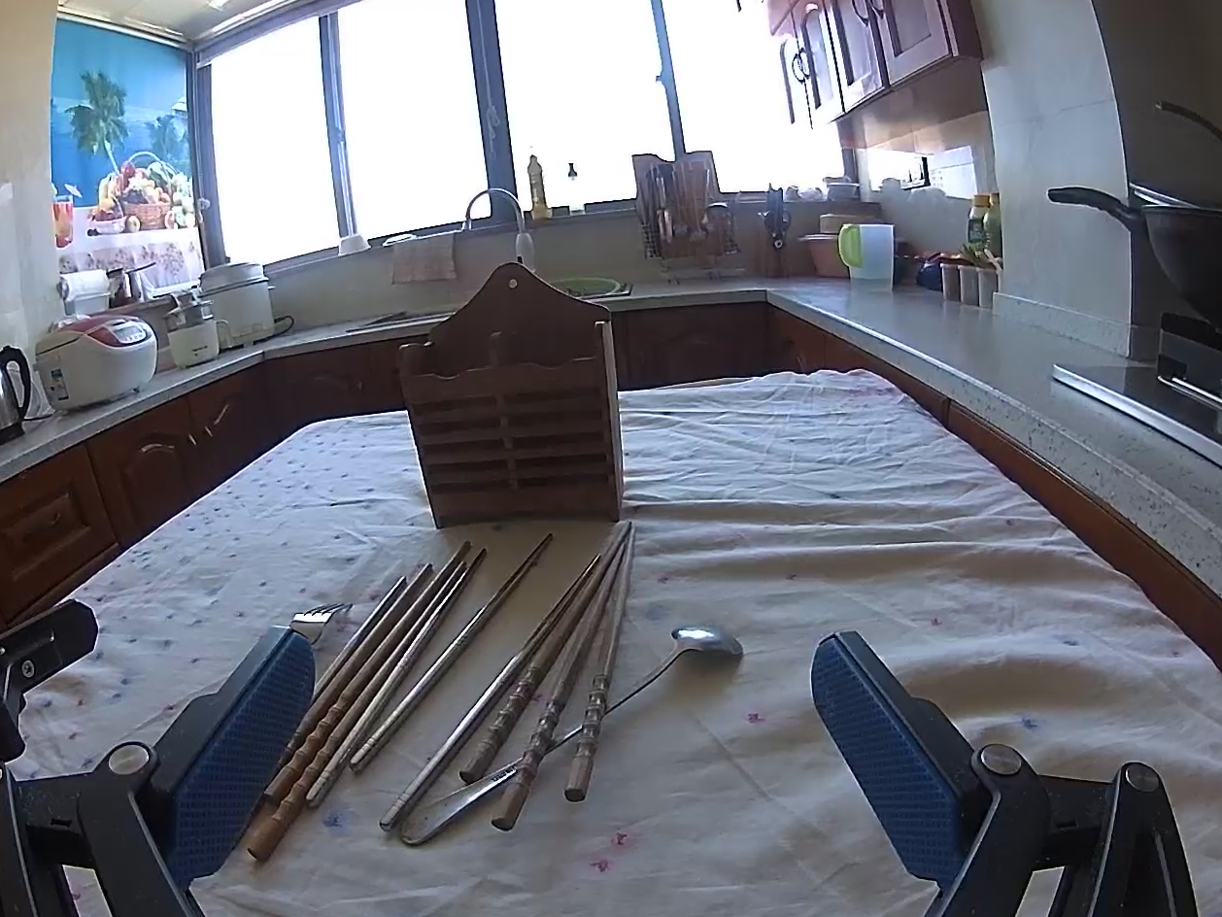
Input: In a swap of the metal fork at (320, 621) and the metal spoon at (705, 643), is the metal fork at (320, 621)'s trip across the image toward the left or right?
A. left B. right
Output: B
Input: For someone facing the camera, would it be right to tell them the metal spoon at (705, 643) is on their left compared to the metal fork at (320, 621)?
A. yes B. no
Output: A
